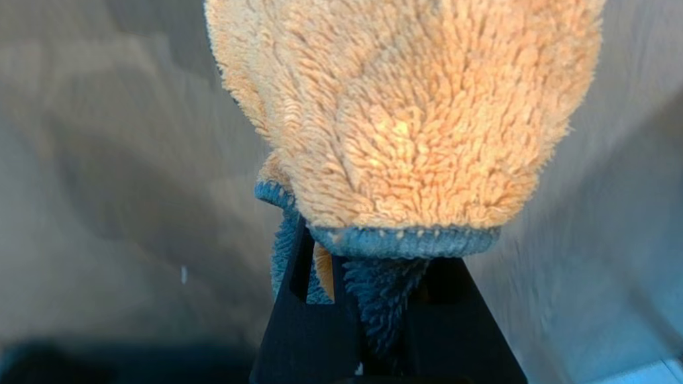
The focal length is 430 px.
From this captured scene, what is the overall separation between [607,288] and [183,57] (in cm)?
71.8

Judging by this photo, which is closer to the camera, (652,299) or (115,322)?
(115,322)

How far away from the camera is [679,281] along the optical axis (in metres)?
0.73

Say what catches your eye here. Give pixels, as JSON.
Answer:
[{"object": "cloth", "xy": [415, 99]}]

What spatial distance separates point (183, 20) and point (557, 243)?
0.53m

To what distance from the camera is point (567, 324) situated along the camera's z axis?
0.76 m

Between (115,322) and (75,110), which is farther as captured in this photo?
(115,322)

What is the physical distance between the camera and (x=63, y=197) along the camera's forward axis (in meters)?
0.34

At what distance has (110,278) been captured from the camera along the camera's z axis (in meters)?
0.41

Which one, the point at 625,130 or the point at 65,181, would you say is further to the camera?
the point at 625,130

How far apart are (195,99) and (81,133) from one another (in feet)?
0.28

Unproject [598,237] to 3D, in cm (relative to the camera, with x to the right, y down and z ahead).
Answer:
(34.9, 6.1, 58.7)

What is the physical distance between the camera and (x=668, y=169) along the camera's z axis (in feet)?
1.67

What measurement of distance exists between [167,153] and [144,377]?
0.34 m

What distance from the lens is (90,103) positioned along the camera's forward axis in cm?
28.7

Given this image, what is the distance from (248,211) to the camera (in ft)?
1.29

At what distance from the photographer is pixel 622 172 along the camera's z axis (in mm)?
494

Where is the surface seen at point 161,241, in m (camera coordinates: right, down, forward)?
(-0.170, 0.046, 0.395)
